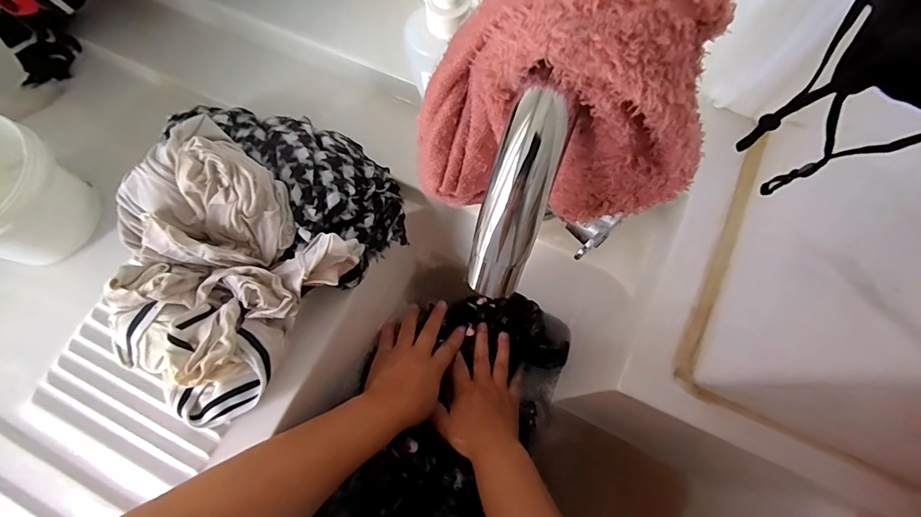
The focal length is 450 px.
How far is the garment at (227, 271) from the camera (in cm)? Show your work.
Opposite edges: (281, 182), (126, 366)
Physical size ≈ 20.2 cm
Size in pixels = √((281 - 126)² + (366 - 182)²) = 241 px
Distance = focal length · physical size / size in pixels = 450 · 20.2 / 241 = 37.7 cm
